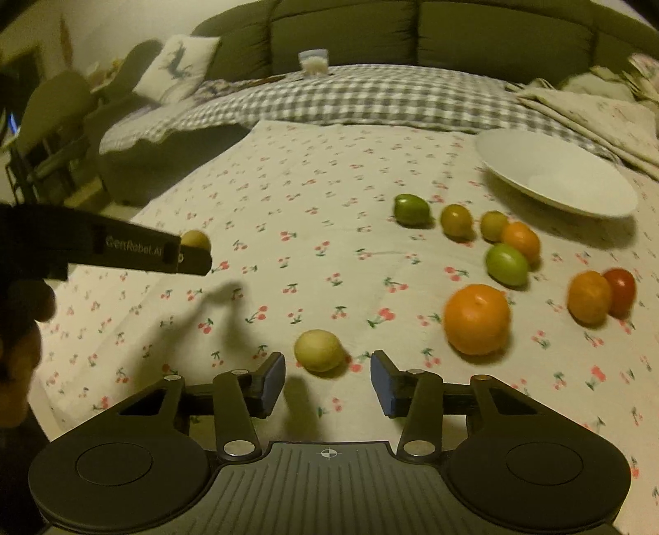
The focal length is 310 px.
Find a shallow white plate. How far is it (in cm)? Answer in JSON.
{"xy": [576, 197], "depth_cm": 26.4}
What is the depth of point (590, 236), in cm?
22.2
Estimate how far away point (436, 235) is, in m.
0.255
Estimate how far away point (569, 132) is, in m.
0.340
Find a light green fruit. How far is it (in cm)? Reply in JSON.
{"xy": [506, 264], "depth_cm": 19.3}
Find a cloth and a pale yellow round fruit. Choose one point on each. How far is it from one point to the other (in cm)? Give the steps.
Cloth: at (309, 197), depth: about 33.2 cm
Pale yellow round fruit: at (319, 350), depth: about 16.7 cm
Gap across the image: about 13.4 cm
Depth gap = 33.2 - 16.7 = 16.5 cm
Distance = sqrt(gap across the image^2 + depth gap^2) = sqrt(13.4^2 + 16.5^2) = 21.3 cm
